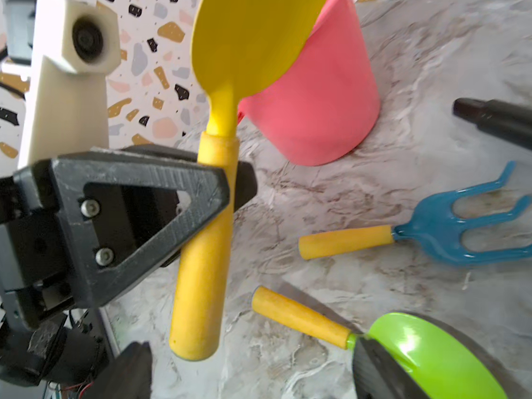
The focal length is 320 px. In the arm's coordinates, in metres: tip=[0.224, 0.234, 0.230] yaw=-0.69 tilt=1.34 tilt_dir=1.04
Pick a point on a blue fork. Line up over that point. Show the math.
Blue fork: pixel (436, 227)
Going straight down, the gripper lands: below the picture
Gap right in the picture ≈ 0.067 m
Gap up in the picture ≈ 0.156 m
Picture right, in the arm's axes = (cos(yaw), sin(yaw)) = (cos(-0.69), sin(-0.69)) = (0.771, -0.637)
Picture up, in the arm's axes = (-sin(yaw), cos(yaw)) = (0.637, 0.771)
Move = gap right × picture right + gap up × picture up = 0.067 × (0.771, -0.637) + 0.156 × (0.637, 0.771) = (0.151, 0.078) m
Target = tip + move = (0.224, 0.234) + (0.151, 0.078) = (0.375, 0.312) m
Length of the move = √(0.151² + 0.078²) = 0.170 m
Lined up before the move (within 0.02 m)? 0.170 ≥ 0.02, so no
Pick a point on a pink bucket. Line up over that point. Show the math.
Pink bucket: pixel (313, 112)
Going straight down, the gripper lands: below the picture
Gap right in the picture ≈ 0.000 m
Gap up in the picture ≈ 0.283 m
Picture right, in the arm's axes = (cos(yaw), sin(yaw)) = (cos(-0.69), sin(-0.69)) = (0.771, -0.637)
Picture up, in the arm's axes = (-sin(yaw), cos(yaw)) = (0.637, 0.771)
Move = gap right × picture right + gap up × picture up = 0.000 × (0.771, -0.637) + 0.283 × (0.637, 0.771) = (0.180, 0.218) m
Target = tip + move = (0.224, 0.234) + (0.180, 0.218) = (0.404, 0.452) m
Length of the move = √(0.180² + 0.218²) = 0.283 m
Lined up before the move (within 0.02 m)? 0.283 ≥ 0.02, so no
